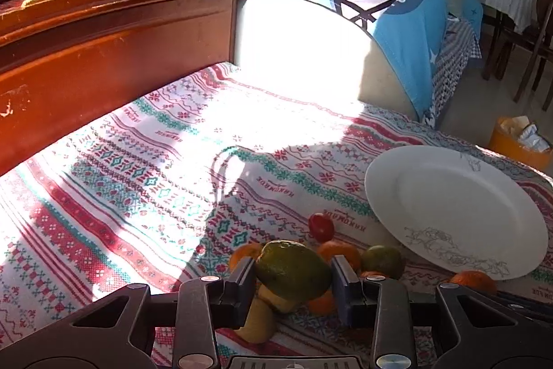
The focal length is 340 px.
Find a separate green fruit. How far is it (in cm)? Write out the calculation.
Position in the image: (296, 273)
Edge pixels: (280, 297), (307, 246)
Apparent size = √((307 - 280)² + (297 - 246)²) = 58 px
True size ≈ 2.4 cm
Distance = focal length · true size / apparent size = 340 · 2.4 / 58 = 14.1 cm
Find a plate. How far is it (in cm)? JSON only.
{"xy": [447, 204], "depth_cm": 31.8}
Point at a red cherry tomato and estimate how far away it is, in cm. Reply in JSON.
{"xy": [321, 226], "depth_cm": 26.5}
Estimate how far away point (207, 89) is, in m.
0.46
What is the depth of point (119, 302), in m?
0.08
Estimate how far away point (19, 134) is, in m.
0.26
